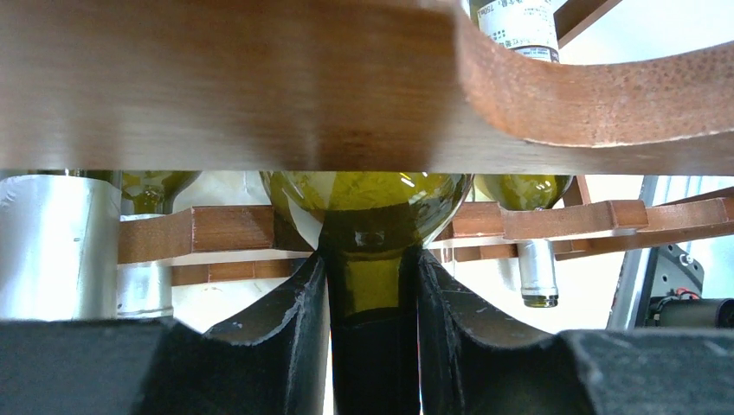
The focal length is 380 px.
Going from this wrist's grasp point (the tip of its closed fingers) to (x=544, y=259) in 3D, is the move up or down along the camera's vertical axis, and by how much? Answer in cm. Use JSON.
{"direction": "down", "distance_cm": 2.3}

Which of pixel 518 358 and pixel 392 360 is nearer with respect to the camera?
pixel 518 358

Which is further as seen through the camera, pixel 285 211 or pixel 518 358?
pixel 285 211

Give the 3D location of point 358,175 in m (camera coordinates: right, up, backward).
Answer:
(-0.004, 0.008, -0.097)

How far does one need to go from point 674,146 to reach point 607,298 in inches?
14.80

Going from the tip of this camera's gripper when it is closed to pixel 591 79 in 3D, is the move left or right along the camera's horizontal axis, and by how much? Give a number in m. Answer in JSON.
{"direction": "right", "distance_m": 0.036}

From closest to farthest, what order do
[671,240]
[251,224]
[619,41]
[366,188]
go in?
1. [366,188]
2. [251,224]
3. [671,240]
4. [619,41]

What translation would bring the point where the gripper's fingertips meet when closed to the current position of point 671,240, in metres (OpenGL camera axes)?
(0.215, -0.005, -0.117)

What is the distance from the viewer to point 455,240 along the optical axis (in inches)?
6.42

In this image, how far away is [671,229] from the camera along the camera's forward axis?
0.749 feet

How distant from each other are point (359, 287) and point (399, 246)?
17 mm

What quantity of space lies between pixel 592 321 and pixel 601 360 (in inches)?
15.35

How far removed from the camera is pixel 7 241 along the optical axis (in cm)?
9.8

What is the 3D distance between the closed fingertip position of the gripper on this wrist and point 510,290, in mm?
229

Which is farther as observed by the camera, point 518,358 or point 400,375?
point 400,375

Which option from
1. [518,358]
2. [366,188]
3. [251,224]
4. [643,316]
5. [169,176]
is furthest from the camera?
[643,316]

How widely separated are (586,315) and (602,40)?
337 mm

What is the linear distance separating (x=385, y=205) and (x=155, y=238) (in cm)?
8.2

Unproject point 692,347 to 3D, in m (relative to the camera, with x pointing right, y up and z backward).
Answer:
(0.028, -0.012, -0.033)

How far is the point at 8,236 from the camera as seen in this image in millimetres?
99

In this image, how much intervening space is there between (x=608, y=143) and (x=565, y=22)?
28.6cm

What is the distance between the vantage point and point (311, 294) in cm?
9.6

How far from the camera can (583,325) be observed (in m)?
0.354

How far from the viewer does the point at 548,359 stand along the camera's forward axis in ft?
0.139

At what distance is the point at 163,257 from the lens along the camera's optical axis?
0.411 feet

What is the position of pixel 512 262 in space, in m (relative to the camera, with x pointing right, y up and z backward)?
(0.128, -0.050, -0.342)

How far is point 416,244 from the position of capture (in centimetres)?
11.7
